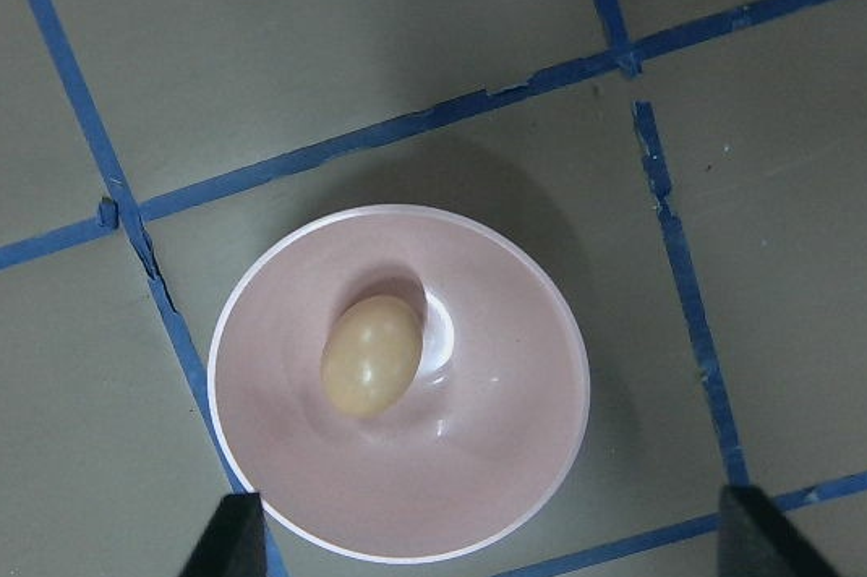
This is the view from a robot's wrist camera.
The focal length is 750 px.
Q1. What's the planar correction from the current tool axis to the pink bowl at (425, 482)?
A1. left: 0.015 meters; down: 0.071 meters

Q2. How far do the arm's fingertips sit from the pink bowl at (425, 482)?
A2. 0.186 meters

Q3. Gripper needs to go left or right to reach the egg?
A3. left

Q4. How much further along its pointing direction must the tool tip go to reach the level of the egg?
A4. 0.170 meters

